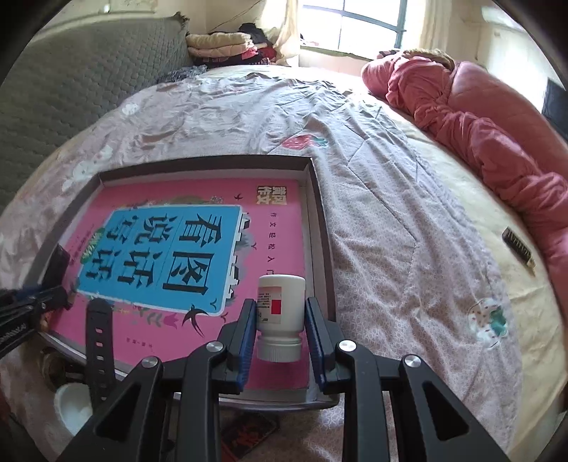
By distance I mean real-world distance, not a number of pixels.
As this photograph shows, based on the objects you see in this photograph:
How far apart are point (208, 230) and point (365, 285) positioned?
14.3 cm

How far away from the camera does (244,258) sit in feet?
0.57

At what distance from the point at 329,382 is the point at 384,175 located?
0.968 ft

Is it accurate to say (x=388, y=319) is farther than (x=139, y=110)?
No

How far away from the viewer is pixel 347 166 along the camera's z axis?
284mm

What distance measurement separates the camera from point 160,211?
0.677ft

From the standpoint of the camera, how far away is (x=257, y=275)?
0.539ft

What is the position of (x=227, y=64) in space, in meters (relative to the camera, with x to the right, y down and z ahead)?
(-0.426, -1.436, 1.212)

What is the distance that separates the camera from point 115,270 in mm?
158

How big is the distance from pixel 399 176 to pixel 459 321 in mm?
210

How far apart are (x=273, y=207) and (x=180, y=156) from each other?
20.2 cm

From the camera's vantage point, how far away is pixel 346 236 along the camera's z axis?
19.4cm

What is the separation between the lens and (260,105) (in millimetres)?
434

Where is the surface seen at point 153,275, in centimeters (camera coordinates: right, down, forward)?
(-10.6, 2.2, 15.8)

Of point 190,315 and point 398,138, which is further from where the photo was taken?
point 398,138

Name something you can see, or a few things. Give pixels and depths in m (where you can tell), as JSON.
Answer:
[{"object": "dark red packet", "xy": [245, 433], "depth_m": 0.098}, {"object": "small white pill bottle", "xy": [280, 305], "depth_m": 0.104}, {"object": "small dark bar", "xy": [518, 245]}, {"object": "red duvet", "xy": [479, 117]}, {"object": "pink patterned quilt", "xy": [390, 177], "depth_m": 0.276}, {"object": "white round lid", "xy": [70, 404]}]

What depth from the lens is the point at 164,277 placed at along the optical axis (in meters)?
0.16

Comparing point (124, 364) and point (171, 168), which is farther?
point (171, 168)
